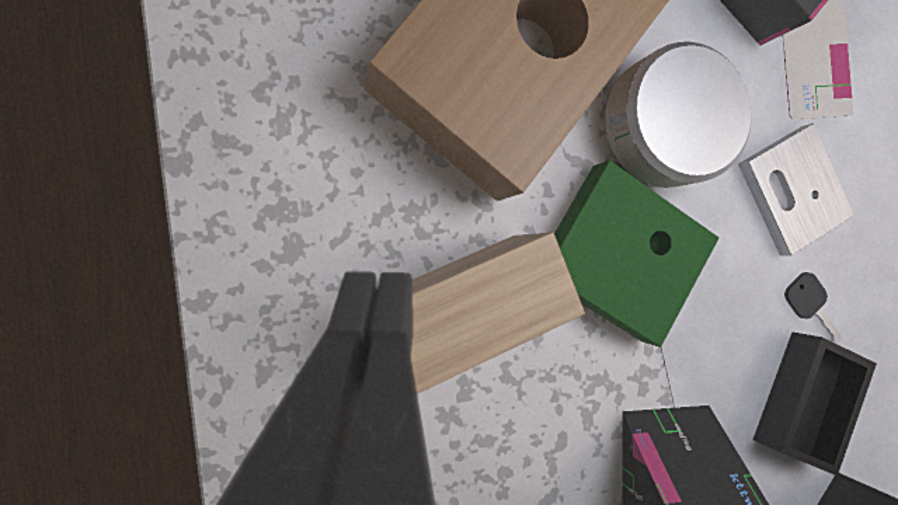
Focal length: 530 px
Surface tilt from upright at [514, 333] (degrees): 90°
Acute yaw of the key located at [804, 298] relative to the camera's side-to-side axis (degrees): 50°
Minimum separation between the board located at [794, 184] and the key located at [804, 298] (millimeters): 19 millimeters
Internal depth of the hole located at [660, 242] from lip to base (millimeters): 13 millimeters
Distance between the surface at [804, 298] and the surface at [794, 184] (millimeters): 80 millimeters
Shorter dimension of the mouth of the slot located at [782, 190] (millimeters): 13 millimeters
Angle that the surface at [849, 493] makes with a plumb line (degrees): 0°
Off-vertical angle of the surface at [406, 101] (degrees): 1°
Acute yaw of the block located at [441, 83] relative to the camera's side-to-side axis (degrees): 52°
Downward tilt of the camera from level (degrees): 78°
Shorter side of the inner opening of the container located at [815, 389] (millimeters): 37 millimeters
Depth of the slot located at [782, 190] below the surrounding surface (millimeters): 6 millimeters
